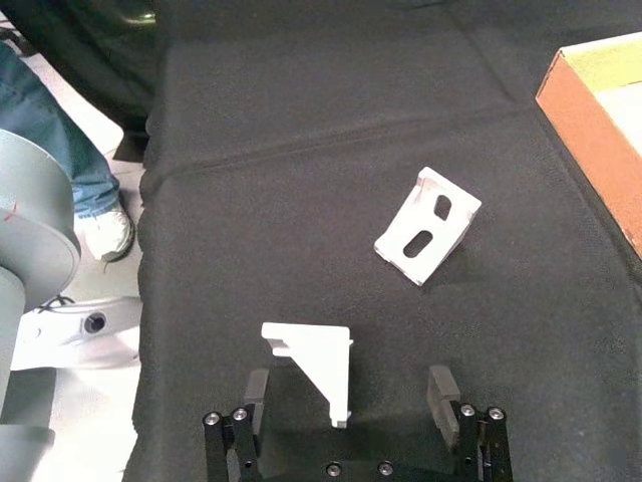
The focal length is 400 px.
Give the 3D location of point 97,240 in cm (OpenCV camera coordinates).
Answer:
(-50.0, -0.3, 88.3)

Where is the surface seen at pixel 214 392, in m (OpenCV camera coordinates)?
(-0.054, 0.077, 0.201)

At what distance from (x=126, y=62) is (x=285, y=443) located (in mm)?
1073

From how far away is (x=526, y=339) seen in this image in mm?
204

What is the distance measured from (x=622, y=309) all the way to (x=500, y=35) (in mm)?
232

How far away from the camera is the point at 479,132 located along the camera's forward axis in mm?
271

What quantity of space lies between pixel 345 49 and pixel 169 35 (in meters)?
0.15

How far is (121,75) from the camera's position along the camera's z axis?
1.01 m

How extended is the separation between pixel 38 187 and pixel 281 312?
19.2cm

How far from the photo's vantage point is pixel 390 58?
31.2 cm

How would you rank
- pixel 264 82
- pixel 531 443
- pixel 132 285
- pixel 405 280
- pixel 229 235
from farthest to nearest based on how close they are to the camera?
pixel 132 285, pixel 264 82, pixel 229 235, pixel 405 280, pixel 531 443

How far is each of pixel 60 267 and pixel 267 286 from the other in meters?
0.18

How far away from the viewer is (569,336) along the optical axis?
0.667 ft

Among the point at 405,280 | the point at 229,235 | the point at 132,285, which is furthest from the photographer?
the point at 132,285

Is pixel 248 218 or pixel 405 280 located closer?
pixel 405 280

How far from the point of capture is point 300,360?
0.577 feet

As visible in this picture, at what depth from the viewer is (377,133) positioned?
0.905 ft

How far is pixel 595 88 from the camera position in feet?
0.91

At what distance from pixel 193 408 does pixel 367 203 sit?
152 millimetres

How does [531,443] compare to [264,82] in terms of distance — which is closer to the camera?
[531,443]

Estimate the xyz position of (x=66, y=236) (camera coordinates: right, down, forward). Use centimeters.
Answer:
(-17.7, -0.4, 27.3)

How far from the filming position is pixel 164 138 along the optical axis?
0.933 feet

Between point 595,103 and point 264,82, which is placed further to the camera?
point 264,82
